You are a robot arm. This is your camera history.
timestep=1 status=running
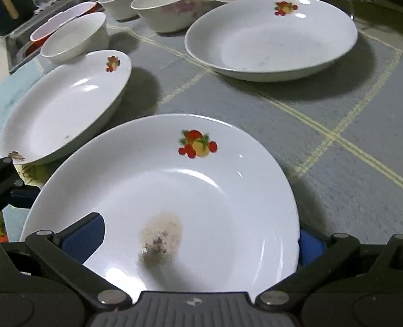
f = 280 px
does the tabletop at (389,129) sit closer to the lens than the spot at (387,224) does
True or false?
False
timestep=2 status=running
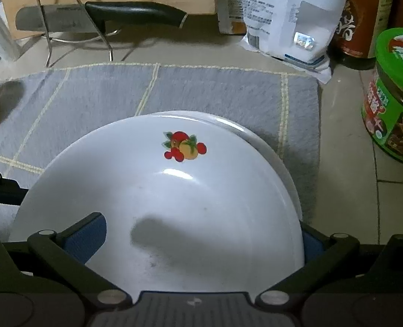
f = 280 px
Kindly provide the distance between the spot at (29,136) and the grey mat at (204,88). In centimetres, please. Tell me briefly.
I'd say 21.9 cm.
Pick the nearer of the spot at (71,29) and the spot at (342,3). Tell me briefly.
Closer: the spot at (342,3)
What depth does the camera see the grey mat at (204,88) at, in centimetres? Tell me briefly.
Looks like 27.2 cm.
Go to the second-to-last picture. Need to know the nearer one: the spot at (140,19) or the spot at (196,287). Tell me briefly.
The spot at (196,287) is closer to the camera.
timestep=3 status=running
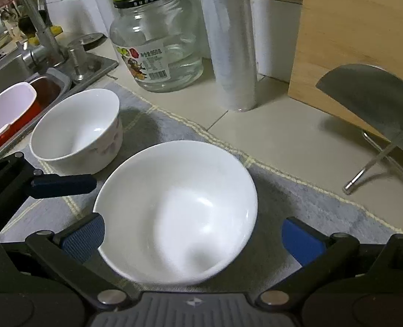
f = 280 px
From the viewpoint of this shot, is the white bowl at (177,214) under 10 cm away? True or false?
False
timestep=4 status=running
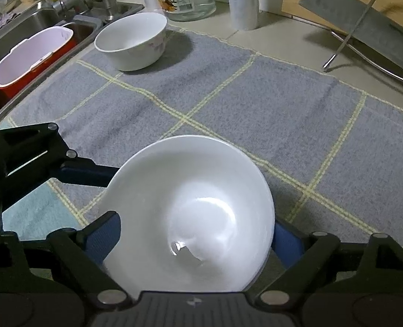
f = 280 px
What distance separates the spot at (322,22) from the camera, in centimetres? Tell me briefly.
Looks like 28.3 cm.
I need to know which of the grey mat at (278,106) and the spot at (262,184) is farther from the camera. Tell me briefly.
Farther: the grey mat at (278,106)
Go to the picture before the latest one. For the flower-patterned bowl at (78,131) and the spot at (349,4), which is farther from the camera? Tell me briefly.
The more distant is the flower-patterned bowl at (78,131).
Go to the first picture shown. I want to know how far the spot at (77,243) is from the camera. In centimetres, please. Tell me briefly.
It's roughly 10.1 cm from the lens.
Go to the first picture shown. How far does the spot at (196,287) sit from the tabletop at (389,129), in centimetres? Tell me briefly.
Just about 17.9 cm.
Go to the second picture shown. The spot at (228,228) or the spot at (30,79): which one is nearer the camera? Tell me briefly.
The closer one is the spot at (228,228).
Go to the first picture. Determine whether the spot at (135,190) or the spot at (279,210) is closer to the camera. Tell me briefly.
That's the spot at (279,210).
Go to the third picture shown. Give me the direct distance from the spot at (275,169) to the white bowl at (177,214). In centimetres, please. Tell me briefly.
Roughly 9.3 cm.
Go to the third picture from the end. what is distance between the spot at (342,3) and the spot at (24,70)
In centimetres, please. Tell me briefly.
Approximately 47.8 cm.
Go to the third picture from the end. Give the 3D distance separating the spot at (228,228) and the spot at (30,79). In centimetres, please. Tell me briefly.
Looks like 39.6 cm.
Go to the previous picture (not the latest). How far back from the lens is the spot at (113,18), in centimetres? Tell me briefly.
The spot at (113,18) sits about 34.3 cm away.
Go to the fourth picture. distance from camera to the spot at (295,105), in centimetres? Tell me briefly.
Somewhere near 28.7 cm.
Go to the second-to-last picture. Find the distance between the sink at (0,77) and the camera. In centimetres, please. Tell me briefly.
It's about 70.6 cm away.
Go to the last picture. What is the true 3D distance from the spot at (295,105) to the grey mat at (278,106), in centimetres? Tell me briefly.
2.0 cm or so.
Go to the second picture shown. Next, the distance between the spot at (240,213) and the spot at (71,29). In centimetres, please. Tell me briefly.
approx 32.9 cm
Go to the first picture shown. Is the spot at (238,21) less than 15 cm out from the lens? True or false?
False
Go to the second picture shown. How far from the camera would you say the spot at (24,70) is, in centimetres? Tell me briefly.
Estimated at 39.0 cm.
